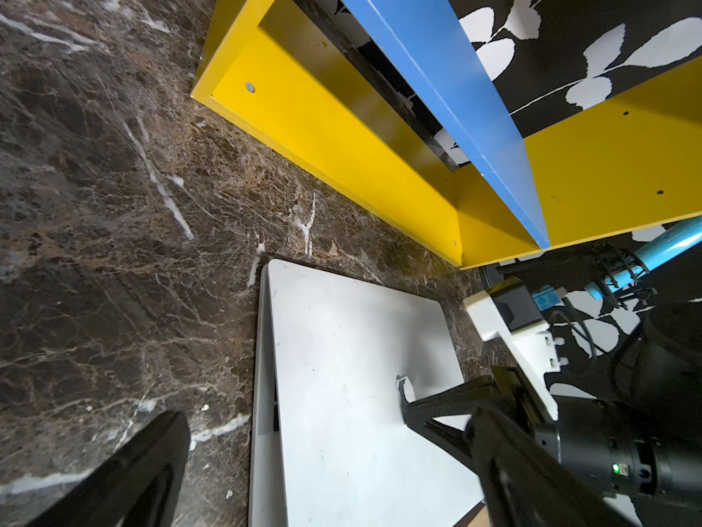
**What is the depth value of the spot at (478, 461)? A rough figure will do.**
Approximately 0.11 metres.

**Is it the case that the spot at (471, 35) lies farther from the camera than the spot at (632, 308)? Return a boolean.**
False

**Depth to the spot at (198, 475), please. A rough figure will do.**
Approximately 0.18 metres.

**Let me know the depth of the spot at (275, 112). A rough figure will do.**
Approximately 0.28 metres.

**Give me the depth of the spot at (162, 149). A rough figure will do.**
Approximately 0.20 metres.

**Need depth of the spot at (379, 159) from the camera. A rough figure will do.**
Approximately 0.41 metres.

